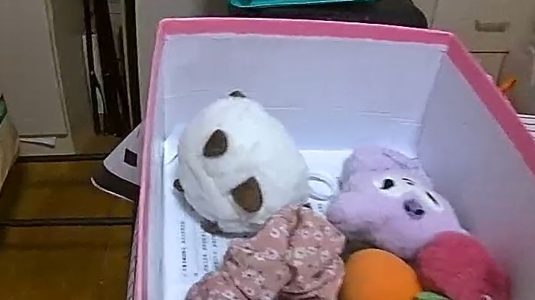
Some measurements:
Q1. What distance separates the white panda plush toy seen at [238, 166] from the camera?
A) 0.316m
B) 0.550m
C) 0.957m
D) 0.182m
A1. A

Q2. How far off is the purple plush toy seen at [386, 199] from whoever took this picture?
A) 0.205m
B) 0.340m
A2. B

